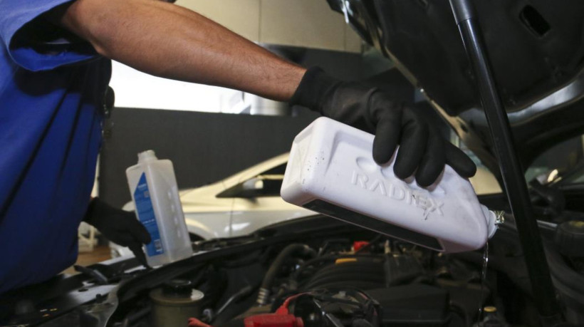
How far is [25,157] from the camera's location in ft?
2.98

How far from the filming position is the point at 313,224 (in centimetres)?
155

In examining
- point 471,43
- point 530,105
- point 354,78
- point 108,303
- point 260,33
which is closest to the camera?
point 471,43

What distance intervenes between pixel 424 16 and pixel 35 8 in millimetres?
625

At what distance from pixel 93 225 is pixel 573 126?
3.92 feet

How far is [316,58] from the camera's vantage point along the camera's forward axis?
241 inches

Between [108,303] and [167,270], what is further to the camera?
[167,270]

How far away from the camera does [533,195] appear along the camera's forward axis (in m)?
1.34

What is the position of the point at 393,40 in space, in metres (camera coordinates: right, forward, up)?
(0.20, 1.04, 0.25)

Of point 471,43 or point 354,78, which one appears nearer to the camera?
point 471,43

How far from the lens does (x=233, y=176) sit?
3873mm

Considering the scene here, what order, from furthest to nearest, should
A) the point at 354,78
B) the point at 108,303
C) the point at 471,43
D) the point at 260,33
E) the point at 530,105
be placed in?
the point at 354,78 > the point at 260,33 > the point at 530,105 > the point at 108,303 > the point at 471,43

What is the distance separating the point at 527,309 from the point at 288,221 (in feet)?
2.76

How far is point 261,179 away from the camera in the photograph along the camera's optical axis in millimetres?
3691

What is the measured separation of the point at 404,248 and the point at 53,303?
861 millimetres

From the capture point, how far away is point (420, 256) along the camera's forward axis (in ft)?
4.27

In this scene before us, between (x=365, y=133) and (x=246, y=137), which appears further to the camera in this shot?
(x=246, y=137)

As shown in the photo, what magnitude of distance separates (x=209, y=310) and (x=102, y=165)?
5.47 meters

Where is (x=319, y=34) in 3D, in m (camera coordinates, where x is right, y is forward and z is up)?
(0.31, 5.80, 1.44)

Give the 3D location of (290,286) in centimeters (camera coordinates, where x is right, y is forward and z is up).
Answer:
(0, 117, -28)

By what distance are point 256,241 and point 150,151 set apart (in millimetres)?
367

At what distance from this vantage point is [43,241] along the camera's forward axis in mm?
1013

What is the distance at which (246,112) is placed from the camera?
259 inches
